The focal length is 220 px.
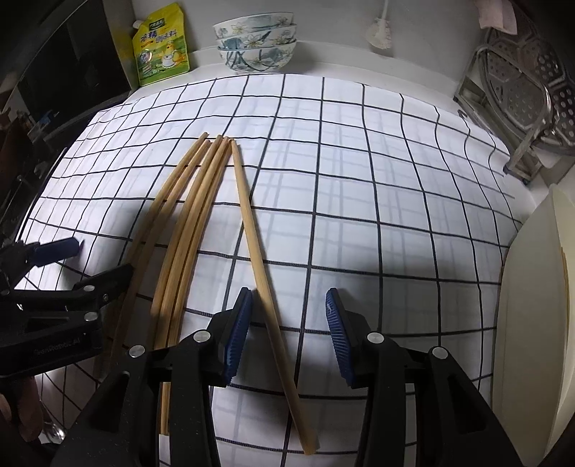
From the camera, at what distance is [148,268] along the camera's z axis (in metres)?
0.131

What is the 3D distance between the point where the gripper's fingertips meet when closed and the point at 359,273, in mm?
47

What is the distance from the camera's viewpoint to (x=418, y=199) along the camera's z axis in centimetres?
15.8

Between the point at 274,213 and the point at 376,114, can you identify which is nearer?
the point at 274,213

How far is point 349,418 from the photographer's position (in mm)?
94

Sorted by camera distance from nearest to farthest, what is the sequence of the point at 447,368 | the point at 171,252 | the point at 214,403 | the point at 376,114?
the point at 447,368 → the point at 214,403 → the point at 171,252 → the point at 376,114

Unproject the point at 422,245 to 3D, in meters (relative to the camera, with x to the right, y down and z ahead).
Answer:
(0.097, 0.000, 0.140)

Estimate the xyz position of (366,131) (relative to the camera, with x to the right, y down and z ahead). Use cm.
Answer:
(7.9, -11.5, 19.4)

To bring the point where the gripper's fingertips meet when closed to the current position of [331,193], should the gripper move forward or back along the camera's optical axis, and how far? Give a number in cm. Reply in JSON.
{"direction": "forward", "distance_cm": 2.9}

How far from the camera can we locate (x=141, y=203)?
0.155 meters

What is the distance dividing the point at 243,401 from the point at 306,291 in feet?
0.248

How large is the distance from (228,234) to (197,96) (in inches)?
8.29

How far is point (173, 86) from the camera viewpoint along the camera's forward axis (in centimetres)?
27.3

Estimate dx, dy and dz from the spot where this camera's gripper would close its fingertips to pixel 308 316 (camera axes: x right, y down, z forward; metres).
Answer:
(0.010, 0.004, -0.008)

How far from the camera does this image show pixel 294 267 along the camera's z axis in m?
0.134

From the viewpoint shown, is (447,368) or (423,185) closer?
(447,368)

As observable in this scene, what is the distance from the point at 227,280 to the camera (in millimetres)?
130

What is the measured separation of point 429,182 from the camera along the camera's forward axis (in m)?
0.167

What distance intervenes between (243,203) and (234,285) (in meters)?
0.058

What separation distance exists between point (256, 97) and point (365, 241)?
0.202m

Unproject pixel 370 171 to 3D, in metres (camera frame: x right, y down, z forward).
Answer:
(0.068, -0.061, 0.169)

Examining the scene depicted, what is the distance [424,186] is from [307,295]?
141mm

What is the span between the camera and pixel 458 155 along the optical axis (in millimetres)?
189

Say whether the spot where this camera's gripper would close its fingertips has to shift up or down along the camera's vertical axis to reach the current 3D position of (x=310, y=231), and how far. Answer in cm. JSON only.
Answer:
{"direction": "up", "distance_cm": 4.6}

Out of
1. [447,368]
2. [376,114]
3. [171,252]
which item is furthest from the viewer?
[376,114]

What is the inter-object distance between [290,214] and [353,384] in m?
0.112

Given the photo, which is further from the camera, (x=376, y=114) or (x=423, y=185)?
(x=376, y=114)
